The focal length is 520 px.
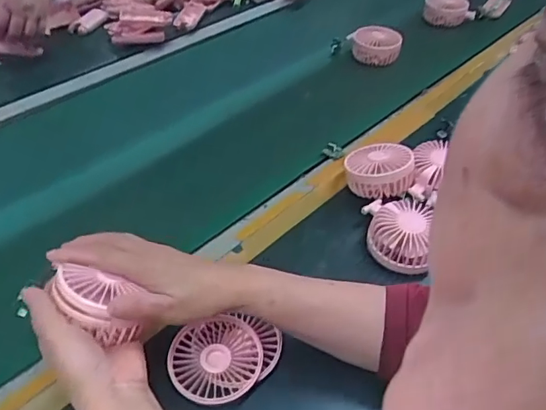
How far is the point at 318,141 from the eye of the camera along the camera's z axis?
86.2cm

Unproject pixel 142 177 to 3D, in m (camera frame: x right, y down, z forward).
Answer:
(-0.176, -0.037, 0.699)

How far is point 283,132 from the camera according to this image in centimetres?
82.3

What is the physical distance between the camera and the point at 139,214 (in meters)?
0.715

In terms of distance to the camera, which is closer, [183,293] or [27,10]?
[183,293]

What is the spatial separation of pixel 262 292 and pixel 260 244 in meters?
0.169

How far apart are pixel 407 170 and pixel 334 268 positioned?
0.506 feet

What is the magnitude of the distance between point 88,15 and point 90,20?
1.2 centimetres

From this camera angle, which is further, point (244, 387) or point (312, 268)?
point (312, 268)

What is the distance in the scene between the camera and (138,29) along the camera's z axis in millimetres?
963

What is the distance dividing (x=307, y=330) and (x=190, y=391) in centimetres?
12.1

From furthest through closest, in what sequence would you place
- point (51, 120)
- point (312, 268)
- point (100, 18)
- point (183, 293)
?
1. point (100, 18)
2. point (51, 120)
3. point (312, 268)
4. point (183, 293)

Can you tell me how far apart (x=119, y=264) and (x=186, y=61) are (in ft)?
2.089

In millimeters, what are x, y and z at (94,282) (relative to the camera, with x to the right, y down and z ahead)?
(-149, 64, 435)

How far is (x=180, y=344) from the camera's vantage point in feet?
1.671

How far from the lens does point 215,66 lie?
106.5 cm

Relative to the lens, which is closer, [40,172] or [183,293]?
[183,293]

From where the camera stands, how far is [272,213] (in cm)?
65.7

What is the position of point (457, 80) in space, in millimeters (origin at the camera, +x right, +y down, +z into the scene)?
(318, -215, 898)

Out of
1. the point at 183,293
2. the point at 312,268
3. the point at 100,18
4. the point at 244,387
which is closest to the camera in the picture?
the point at 183,293

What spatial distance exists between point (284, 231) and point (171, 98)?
1.800ft

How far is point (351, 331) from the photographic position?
0.485 m

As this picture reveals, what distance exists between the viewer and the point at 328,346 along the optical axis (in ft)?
1.598
